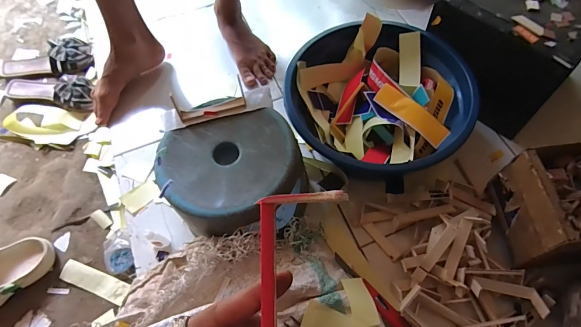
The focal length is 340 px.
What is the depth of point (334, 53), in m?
0.617
